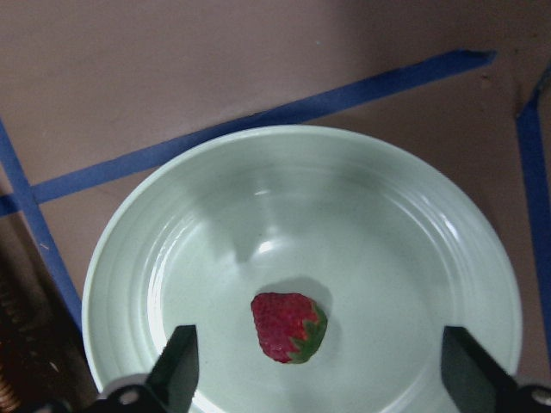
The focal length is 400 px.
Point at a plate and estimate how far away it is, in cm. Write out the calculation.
Location: (328, 214)
Edge pixels: (89, 269), (510, 269)
Size in pixels = 510 - 89 = 421 px
Actual size ≈ 18.5 cm
Depth = focal length · actual size / size in pixels = 400 · 18.5 / 421 = 17.6 cm
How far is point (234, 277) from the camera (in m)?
0.197
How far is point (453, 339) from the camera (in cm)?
12.3
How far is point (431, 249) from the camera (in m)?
0.182
